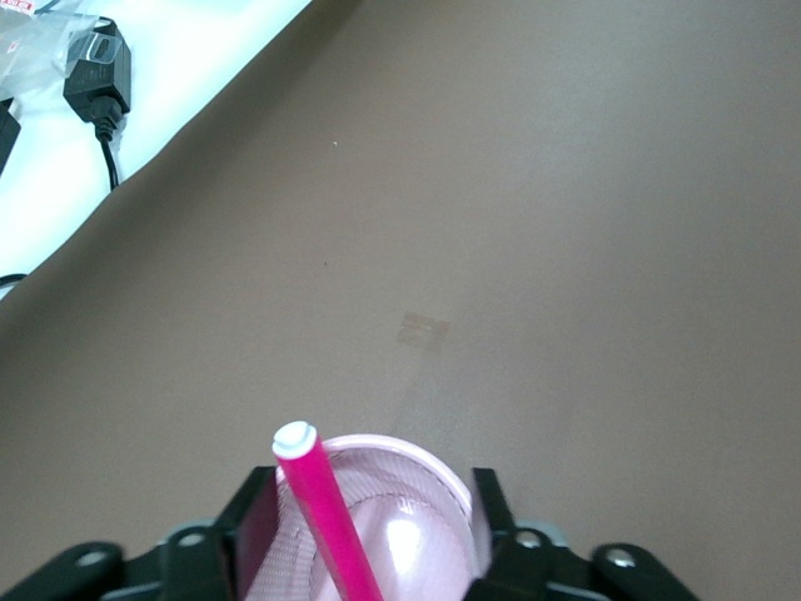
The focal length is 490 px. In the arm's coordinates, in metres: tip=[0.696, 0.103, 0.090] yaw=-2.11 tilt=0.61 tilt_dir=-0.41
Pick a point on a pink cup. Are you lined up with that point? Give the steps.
Pink cup: pixel (432, 470)
Where the gripper would land, going straight down: (402, 518)
Error right in the picture ≈ 0.020 m
Error up in the picture ≈ 0.006 m
Picture right, in the arm's axes = (cos(yaw), sin(yaw)) = (cos(-2.11), sin(-2.11)) = (-0.513, -0.858)
Picture up, in the arm's axes = (-sin(yaw), cos(yaw)) = (0.858, -0.513)
Move = error right × picture right + error up × picture up = 0.020 × (-0.513, -0.858) + 0.006 × (0.858, -0.513) = (-0.005, -0.020) m
New position = tip + move = (0.696, 0.103) + (-0.005, -0.020) = (0.691, 0.083) m
Length of the move = √((-0.005)² + (-0.020)²) = 0.021 m
Lined up (within 0.02 m)? 0.021 ≥ 0.02, so no
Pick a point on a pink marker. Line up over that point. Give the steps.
Pink marker: pixel (328, 518)
Where the gripper would land, going straight down: (402, 518)
Error right in the picture ≈ -0.017 m
Error up in the picture ≈ -0.008 m
Picture right, in the arm's axes = (cos(yaw), sin(yaw)) = (cos(-2.11), sin(-2.11)) = (-0.513, -0.858)
Picture up, in the arm's axes = (-sin(yaw), cos(yaw)) = (0.858, -0.513)
Move = error right × picture right + error up × picture up = -0.017 × (-0.513, -0.858) + (-0.008) × (0.858, -0.513) = (0.002, 0.019) m
New position = tip + move = (0.696, 0.103) + (0.002, 0.019) = (0.698, 0.122) m
Length of the move = √(0.002² + 0.019²) = 0.019 m
Lined up to begin with (within 0.02 m)? 0.019 < 0.02, so yes
